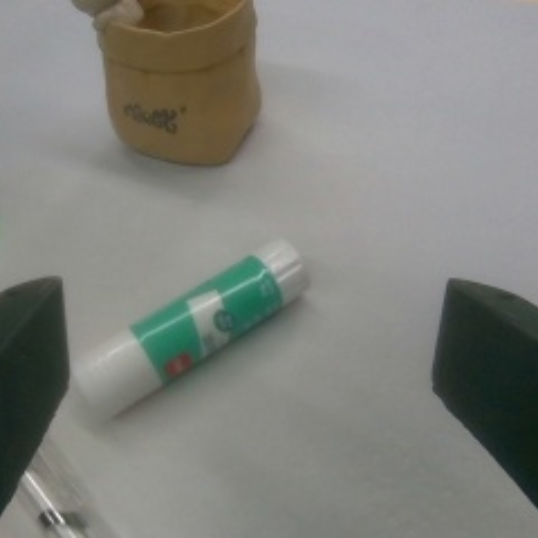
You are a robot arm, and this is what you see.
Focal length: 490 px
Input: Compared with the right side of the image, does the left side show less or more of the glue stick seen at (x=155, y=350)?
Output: more
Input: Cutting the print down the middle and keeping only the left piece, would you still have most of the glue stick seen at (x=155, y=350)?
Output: yes
